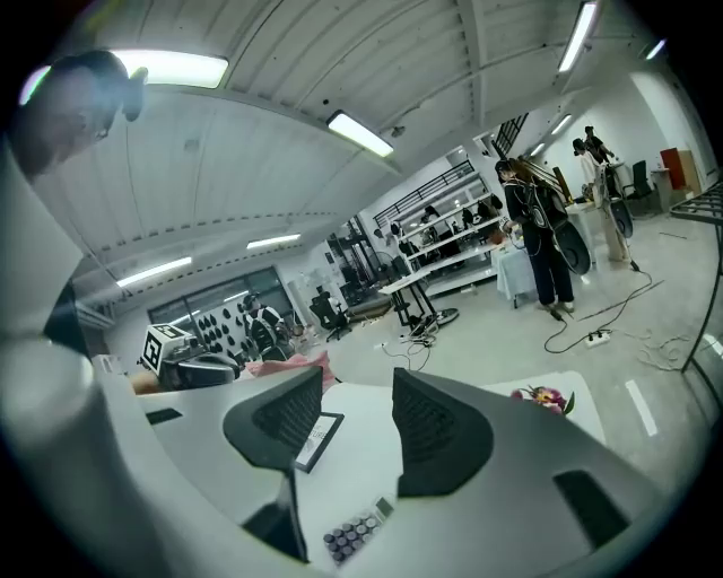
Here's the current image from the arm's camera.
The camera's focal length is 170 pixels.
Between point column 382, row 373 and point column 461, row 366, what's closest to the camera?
Of point column 382, row 373 and point column 461, row 366, nearest the camera position is point column 461, row 366.

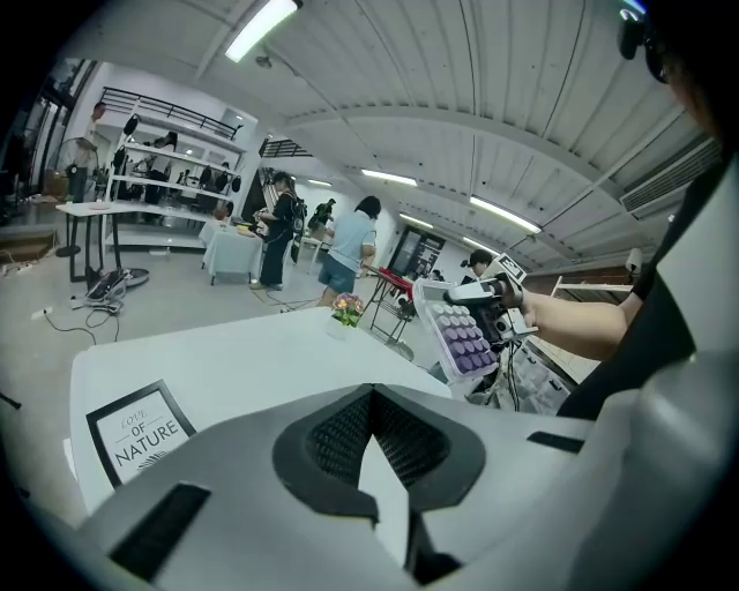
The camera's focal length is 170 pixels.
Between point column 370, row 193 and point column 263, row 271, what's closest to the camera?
Of point column 370, row 193 and point column 263, row 271, nearest the camera position is point column 263, row 271.

